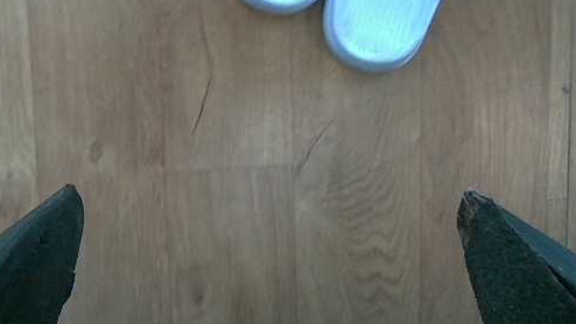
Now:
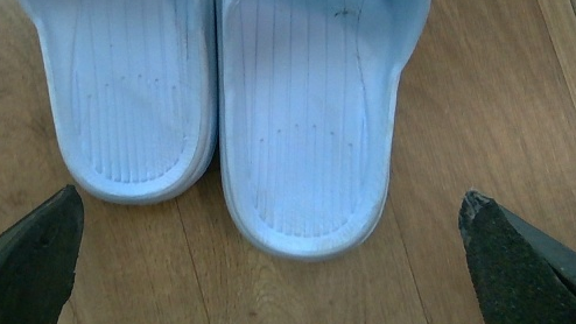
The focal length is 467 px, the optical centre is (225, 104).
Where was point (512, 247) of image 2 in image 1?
on the gripper
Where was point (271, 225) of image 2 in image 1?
[350, 40]
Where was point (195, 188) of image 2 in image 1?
[305, 12]
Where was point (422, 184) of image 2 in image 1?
[442, 44]
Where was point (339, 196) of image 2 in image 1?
[395, 32]
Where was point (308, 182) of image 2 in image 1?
[378, 20]
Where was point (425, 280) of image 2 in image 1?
[426, 102]
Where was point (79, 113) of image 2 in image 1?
out of view
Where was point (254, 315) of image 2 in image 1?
[319, 98]
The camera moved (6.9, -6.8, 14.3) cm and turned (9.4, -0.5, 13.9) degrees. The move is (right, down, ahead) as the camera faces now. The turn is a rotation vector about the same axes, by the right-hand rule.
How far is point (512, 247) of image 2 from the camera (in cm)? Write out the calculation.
In image 1: it moves with the camera, so can't triangulate
Depth by eye ~ 8.3 cm
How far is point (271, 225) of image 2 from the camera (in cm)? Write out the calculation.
In image 1: (350, 40)
Lens distortion: small
Corrected for the turn = (350, 40) rotated by (-9.4, 0.5, -13.9) degrees = (343, 88)
Shift in y = 88 - 225 = -137 px
Pixels from centre = 88 - 104 = -16 px
Depth = (focal length * move down - pixels from centre * move ahead) / shift = (467 * (-6.8) - (-16) * 14.3) / (-137) = (-3175.6 - (-228.8)) / (-137) = -2946.8 / (-137) = 21.5 cm
